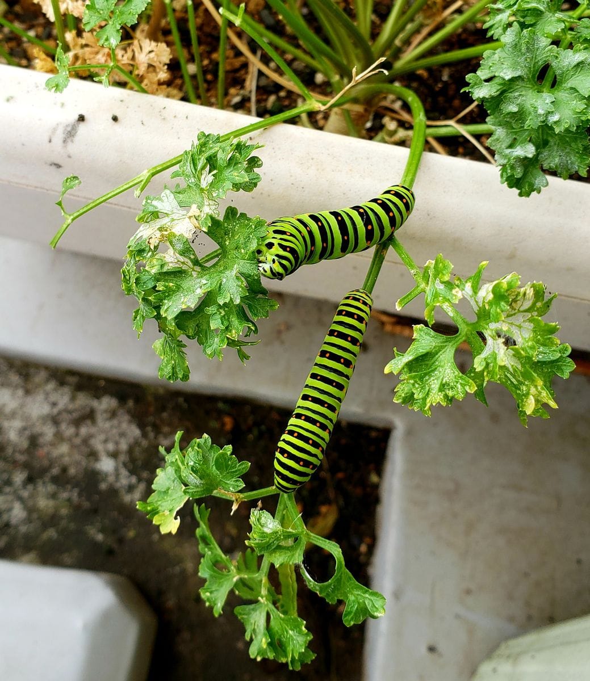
**How far back from the lens is the green stem at column 170, row 163? Round it. Spell it out.**
twenty-one centimetres

**The green stem at column 170, row 163 from the thin twig at column 356, row 81, distance? Round it. Spell it out.**
five centimetres

**Which one is more in the foreground, the chewed parsley leaf at column 183, row 272 or the point at column 277, row 204?**
the chewed parsley leaf at column 183, row 272

**Depth reading at the thin twig at column 356, row 81? Round it. Spell it out.**
twenty-two centimetres

**Estimate the camera's range to the caterpillar body segment at column 321, row 395. Round it. Spell it out.**
nineteen centimetres

